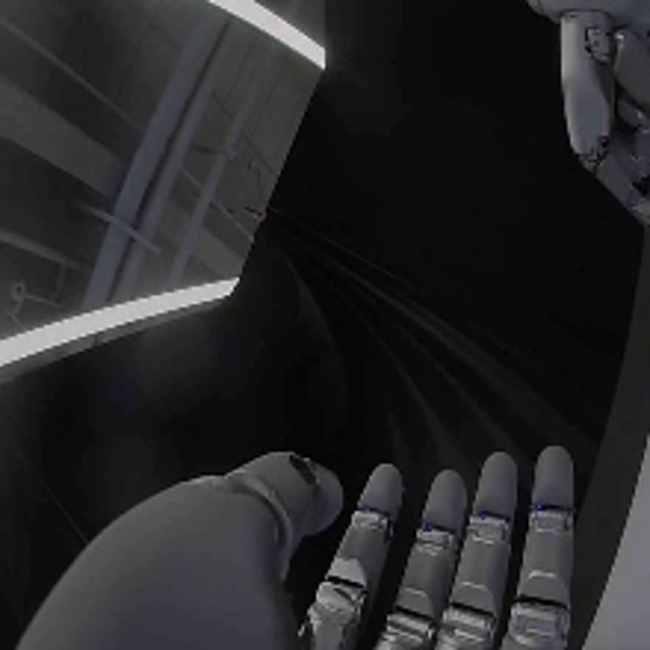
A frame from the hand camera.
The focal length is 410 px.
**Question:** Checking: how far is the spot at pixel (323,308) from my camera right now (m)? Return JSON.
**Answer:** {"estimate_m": 1.361}

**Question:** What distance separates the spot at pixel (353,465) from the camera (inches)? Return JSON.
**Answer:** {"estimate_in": 38.9}

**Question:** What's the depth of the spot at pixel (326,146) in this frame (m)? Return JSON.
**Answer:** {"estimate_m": 1.626}

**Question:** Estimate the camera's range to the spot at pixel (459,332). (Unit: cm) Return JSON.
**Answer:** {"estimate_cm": 130.2}

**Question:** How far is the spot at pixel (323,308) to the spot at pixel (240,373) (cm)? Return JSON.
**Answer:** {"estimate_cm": 32.4}

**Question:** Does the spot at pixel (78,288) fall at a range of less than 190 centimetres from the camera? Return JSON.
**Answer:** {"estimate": false}

